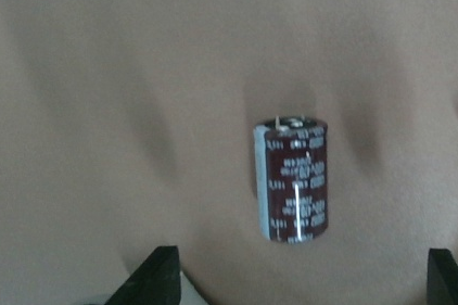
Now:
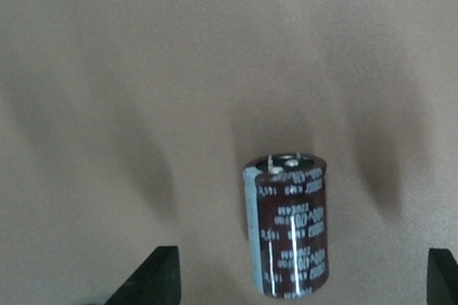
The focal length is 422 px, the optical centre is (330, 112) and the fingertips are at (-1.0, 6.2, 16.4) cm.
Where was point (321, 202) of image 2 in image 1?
[322, 157]
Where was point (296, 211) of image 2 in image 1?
[299, 163]
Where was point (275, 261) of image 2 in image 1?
[280, 208]
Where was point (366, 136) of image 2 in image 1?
[363, 102]
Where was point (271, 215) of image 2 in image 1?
[278, 167]
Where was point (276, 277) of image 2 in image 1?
[281, 223]
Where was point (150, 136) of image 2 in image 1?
[167, 99]
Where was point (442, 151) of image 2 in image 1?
[432, 118]
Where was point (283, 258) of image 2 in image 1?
[288, 206]
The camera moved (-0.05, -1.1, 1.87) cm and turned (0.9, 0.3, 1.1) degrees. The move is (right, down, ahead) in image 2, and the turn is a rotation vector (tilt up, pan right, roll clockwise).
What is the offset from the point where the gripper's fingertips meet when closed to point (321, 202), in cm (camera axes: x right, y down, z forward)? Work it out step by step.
Same point in image 1: (322, 157)
Lens distortion: small
With the camera's turn undone = (322, 157) rotated by (-0.9, -0.3, -1.1) degrees = (321, 164)
Shift in y = 164 - 202 = -38 px
Pixels from centre = 164 - 112 = 52 px
Depth = (focal length · move down - pixels from centre · move ahead) / shift = (422 · (-1.1) - 52 · 1.87) / (-38) = (-464.2 - 97.24) / (-38) = -561.44 / (-38) = 14.8 cm
Right of the camera = (x - centre x) · depth / focal length = (321 - 330) · 14.8 / 422 = -0.3 cm
Down from the camera = (y - centre y) · depth / focal length = (202 - 112) · 14.8 / 422 = 3.2 cm
Offset = (right, down, depth) - fingertips = (-0.3, 3.2, 14.8) - (-1.0, 6.2, 16.4) = (0.7, -3.0, -1.6) cm
Between the fingers? no
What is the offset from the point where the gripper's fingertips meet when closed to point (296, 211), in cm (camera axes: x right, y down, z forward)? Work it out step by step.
Same point in image 1: (299, 163)
Lens distortion: small
With the camera's turn undone = (299, 163) rotated by (-0.9, -0.3, -1.1) degrees = (298, 170)
Shift in y = 170 - 211 = -41 px
Pixels from centre = 170 - 112 = 58 px
Depth = (focal length · move down - pixels from centre · move ahead) / shift = (422 · (-1.1) - 58 · 1.87) / (-41) = (-464.2 - 108.46) / (-41) = -572.66 / (-41) = 14.0 cm
Right of the camera = (x - centre x) · depth / focal length = (296 - 330) · 14.0 / 422 = -1.1 cm
Down from the camera = (y - centre y) · depth / focal length = (211 - 112) · 14.0 / 422 = 3.3 cm
Offset = (right, down, depth) - fingertips = (-1.1, 3.3, 14.0) - (-1.0, 6.2, 16.4) = (-0.1, -2.9, -2.4) cm
Between the fingers? no
